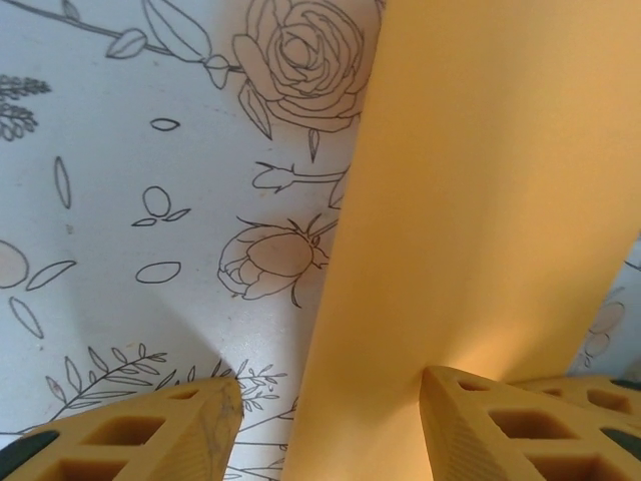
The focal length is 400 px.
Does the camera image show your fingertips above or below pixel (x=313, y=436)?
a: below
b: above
b
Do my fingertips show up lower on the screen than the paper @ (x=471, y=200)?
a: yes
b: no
a
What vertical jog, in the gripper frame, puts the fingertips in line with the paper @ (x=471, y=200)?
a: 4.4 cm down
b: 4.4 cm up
b
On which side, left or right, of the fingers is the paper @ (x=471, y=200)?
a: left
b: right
b
